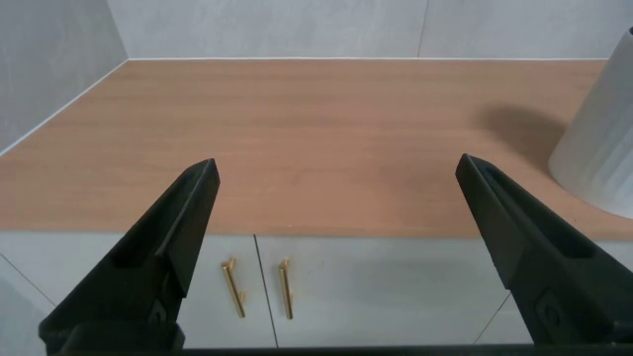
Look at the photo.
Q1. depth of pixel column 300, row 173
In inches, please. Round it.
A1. ~20 in

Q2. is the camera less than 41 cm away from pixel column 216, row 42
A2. No

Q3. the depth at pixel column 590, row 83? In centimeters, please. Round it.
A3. ~76 cm

